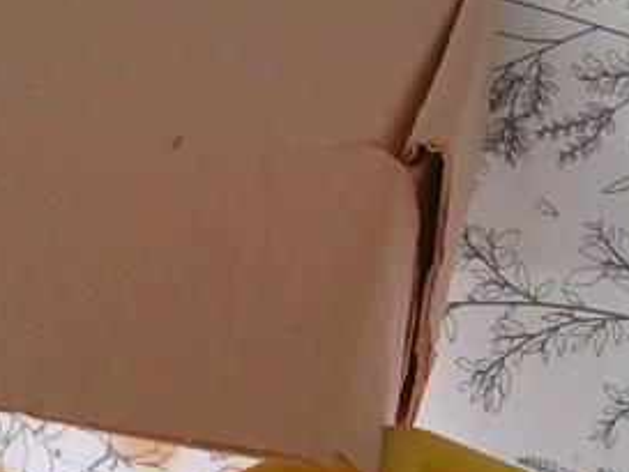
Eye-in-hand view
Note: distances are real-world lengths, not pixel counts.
| the spot at (224, 210) ↔ the spot at (457, 408) distance | 5.5 inches |
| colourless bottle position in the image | can't see any colourless bottle |
| distant one of the spot at (217, 249), the spot at (514, 440) | the spot at (514, 440) |
| box pixel | (12, 183) |
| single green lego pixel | not in this picture |
